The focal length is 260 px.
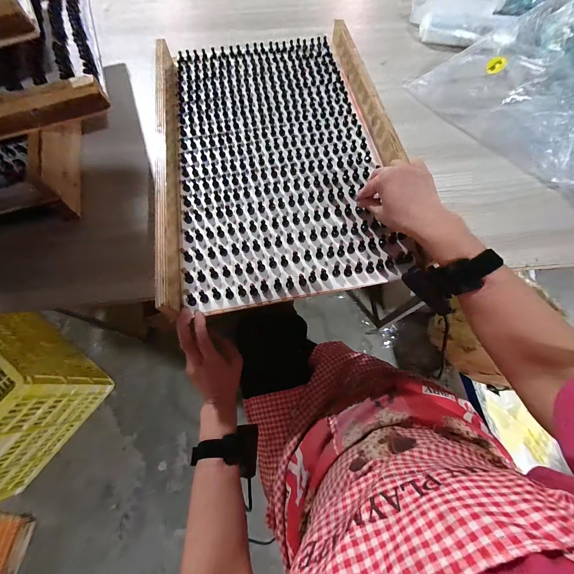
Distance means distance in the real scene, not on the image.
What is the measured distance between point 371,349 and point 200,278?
83.7 cm

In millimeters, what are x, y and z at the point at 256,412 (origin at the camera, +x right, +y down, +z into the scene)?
(-55, 228, 472)

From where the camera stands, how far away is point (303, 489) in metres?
0.359

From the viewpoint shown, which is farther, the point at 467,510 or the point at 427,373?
the point at 427,373

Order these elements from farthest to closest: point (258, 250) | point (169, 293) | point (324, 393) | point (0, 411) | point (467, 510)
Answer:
point (0, 411)
point (324, 393)
point (258, 250)
point (169, 293)
point (467, 510)

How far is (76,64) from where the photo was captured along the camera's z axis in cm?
41.6

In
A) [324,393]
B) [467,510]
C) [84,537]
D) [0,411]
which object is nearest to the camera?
[467,510]

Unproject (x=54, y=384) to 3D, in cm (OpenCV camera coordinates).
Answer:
(-65.7, 27.7, 73.6)

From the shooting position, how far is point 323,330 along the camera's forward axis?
43.27 inches

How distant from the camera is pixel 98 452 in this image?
2.858 ft

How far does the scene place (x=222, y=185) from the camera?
17.25 inches

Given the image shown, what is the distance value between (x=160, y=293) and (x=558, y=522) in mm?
383

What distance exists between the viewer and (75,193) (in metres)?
0.411

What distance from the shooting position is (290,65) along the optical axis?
0.542 meters

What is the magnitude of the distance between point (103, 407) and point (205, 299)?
900mm

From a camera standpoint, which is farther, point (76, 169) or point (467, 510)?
point (76, 169)

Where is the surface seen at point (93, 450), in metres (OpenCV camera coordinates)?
(-0.650, 0.548, 0.875)

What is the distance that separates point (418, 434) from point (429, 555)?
7.89 inches

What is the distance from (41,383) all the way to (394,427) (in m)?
0.870

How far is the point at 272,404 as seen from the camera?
464 millimetres

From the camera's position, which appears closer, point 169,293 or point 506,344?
point 506,344

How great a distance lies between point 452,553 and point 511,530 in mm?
37

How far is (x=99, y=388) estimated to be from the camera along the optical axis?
0.918m
